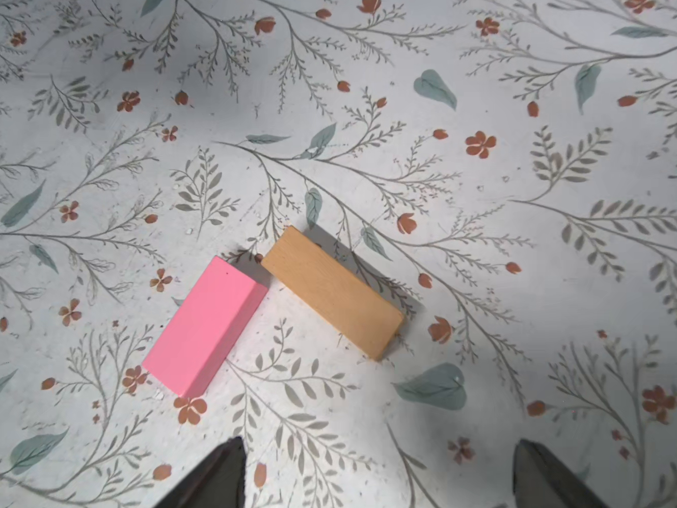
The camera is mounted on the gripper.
**With the gripper opened to 6 cm, will the pink block at pixel column 189, row 351 fit between the fingers? Write 1 for yes and 0 for no.**
1

**i need the depth for the pink block at pixel column 189, row 351
Report lengths in cm. Digits only.**
16.4

